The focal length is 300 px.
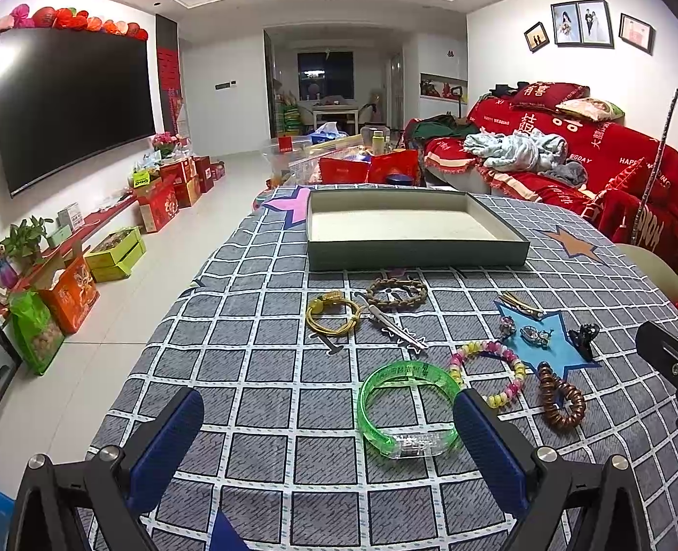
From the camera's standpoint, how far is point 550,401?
0.167 metres

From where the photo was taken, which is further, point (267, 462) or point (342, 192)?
point (342, 192)

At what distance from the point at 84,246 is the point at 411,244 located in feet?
6.246

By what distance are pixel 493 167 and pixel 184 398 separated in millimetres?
1895

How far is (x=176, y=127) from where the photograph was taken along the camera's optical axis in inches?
117.07

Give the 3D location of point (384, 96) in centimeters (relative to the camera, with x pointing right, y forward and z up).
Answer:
(92.9, 518.6, 359.4)

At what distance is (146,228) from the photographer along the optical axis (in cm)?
193.7

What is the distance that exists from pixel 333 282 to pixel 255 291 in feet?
0.273

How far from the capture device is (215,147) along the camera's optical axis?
4.346m

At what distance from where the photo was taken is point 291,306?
0.942 ft

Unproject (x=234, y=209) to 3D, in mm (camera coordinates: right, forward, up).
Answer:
(-816, 2243, 534)

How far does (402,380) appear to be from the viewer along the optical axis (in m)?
0.210

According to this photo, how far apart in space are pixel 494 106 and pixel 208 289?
121.49 inches

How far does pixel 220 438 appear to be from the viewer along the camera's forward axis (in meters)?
0.166

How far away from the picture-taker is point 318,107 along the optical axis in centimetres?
523.0

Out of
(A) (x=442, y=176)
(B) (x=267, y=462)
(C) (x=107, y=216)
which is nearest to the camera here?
(B) (x=267, y=462)

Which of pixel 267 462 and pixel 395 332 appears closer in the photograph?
pixel 267 462

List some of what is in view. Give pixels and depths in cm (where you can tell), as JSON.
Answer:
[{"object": "dark window", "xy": [324, 76]}, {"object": "big dark television", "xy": [71, 102]}, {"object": "pale tiled floor", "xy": [96, 340], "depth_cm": 99.0}]
